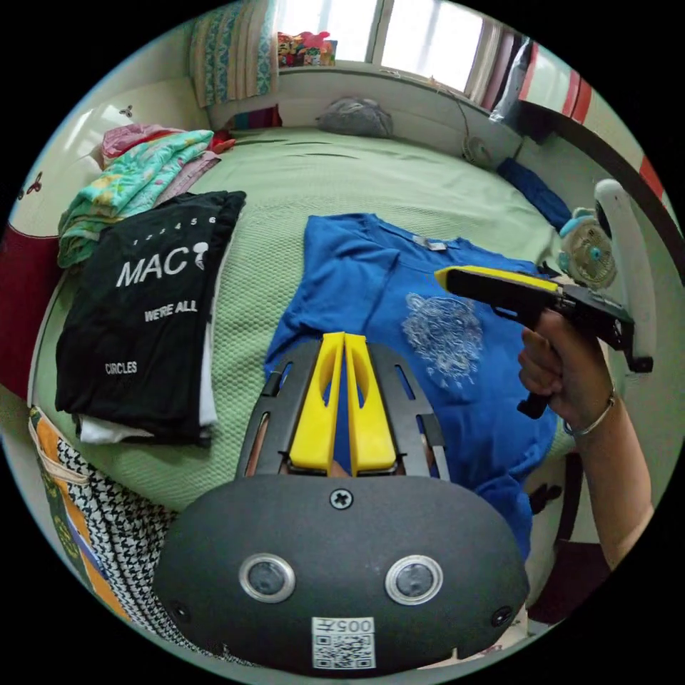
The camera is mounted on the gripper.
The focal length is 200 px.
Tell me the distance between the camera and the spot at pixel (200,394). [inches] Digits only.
7.5
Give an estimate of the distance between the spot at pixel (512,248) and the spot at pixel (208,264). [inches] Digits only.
28.1
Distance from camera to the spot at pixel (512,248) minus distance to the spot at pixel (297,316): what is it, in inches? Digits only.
6.8
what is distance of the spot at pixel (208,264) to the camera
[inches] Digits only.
8.6
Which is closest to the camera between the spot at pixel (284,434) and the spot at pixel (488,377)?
spot at pixel (284,434)
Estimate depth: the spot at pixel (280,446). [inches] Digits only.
2.6
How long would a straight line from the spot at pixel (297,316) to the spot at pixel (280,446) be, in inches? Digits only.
7.7
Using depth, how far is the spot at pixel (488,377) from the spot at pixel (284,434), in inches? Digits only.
12.2
